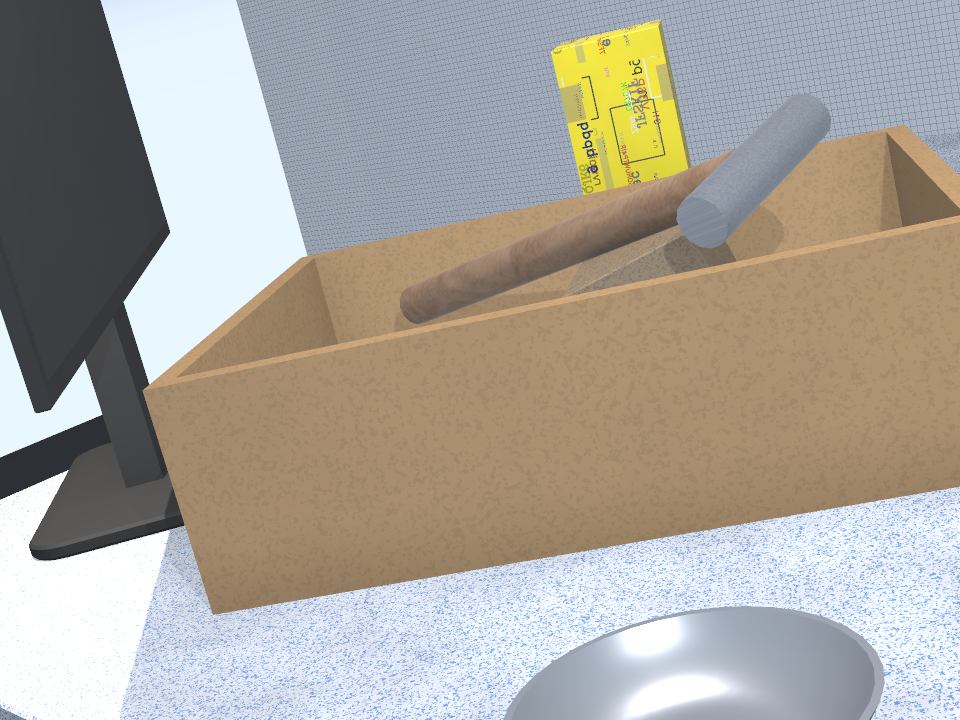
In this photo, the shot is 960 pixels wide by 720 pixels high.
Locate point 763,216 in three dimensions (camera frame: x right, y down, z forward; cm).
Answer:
(17.9, -9.1, 92.5)

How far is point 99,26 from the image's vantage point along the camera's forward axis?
1.145 metres

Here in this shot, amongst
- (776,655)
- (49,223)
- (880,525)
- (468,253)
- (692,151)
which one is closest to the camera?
(776,655)

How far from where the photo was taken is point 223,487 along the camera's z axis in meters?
0.712

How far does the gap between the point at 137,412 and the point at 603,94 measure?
36.7 centimetres

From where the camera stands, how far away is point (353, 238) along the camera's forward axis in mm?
6118

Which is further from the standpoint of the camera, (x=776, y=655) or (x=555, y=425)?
(x=555, y=425)

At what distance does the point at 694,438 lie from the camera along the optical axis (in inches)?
26.44

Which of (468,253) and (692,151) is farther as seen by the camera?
(692,151)

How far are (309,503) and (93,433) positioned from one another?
4610mm

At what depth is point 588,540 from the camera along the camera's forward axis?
2.274 feet

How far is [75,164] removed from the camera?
0.887 m

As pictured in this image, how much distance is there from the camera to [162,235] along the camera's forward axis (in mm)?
1189

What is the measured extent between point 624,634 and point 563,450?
15.2cm

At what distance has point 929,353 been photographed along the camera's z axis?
64.6 centimetres

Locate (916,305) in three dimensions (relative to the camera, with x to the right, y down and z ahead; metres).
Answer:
(0.191, -0.024, 0.641)

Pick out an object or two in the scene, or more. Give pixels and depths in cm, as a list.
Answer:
- hammer [639, 214]: 75.6 cm

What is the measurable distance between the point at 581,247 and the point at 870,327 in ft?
0.639
